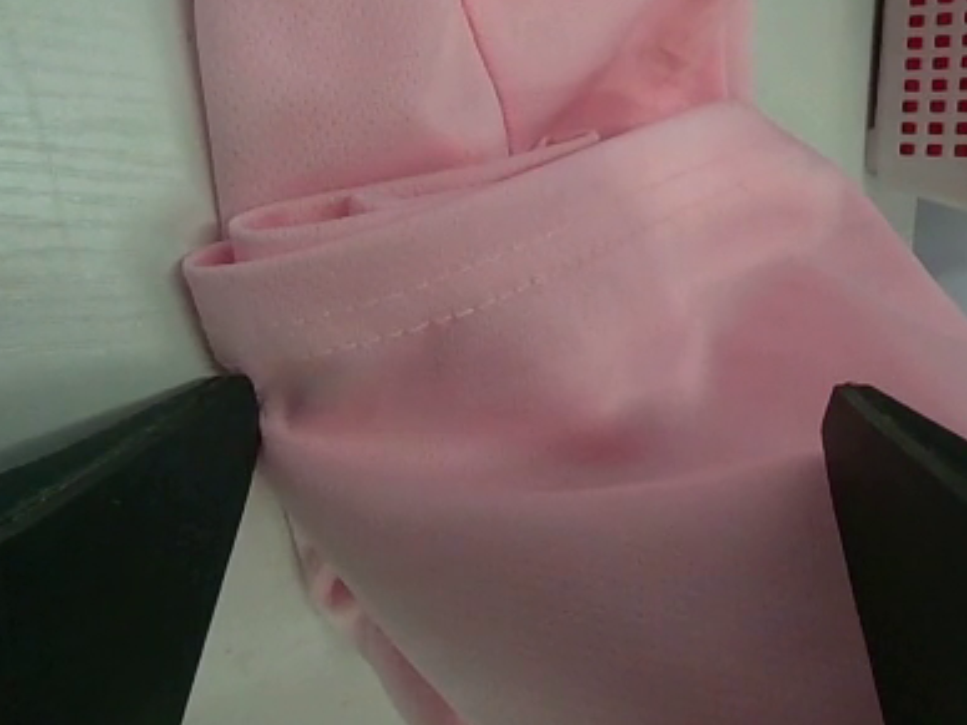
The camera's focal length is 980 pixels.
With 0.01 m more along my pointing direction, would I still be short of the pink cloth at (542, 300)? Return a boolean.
True
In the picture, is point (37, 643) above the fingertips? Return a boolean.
False
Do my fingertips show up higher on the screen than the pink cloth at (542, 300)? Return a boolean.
False
